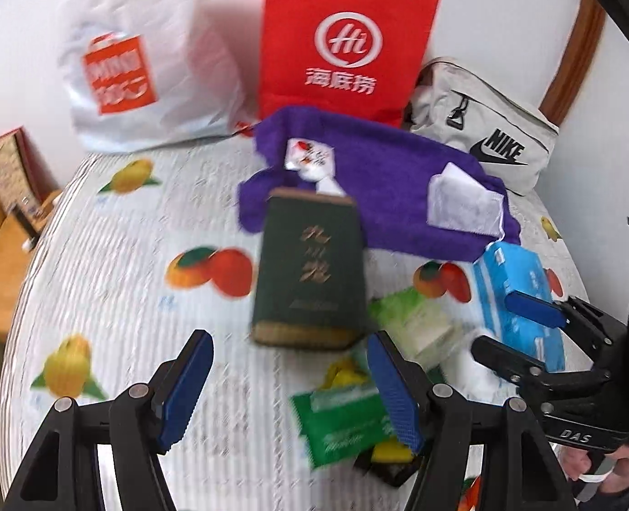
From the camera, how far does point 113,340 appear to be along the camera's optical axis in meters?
0.187

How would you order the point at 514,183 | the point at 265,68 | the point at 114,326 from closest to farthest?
the point at 114,326
the point at 265,68
the point at 514,183

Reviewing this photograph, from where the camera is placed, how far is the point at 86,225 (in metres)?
0.239

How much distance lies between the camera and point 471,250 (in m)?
0.295

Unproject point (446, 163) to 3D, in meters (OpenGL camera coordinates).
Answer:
(0.220, 0.151, -0.407)

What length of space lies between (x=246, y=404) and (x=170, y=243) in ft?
0.552

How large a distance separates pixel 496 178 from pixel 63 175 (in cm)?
89.0

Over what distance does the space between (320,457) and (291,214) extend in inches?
6.98

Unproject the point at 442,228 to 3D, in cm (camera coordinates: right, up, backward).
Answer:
(16.0, 3.5, -32.4)

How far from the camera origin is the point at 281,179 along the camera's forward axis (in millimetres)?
275

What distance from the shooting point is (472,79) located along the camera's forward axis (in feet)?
1.134

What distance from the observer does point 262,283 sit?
7.15 inches

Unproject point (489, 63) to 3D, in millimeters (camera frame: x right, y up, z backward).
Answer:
(391, 415, -409)

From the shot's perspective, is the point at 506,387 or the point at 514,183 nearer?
the point at 506,387

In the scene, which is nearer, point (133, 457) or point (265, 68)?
point (133, 457)

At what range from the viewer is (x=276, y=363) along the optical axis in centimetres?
21.1

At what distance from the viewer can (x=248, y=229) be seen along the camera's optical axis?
10.65 inches

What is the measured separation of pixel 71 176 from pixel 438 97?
0.795 meters

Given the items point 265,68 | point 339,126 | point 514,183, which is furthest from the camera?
point 514,183

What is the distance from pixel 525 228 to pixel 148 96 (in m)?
0.600

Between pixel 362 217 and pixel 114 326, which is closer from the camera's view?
pixel 114 326

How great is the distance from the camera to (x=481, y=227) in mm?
303

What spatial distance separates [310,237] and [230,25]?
397 millimetres
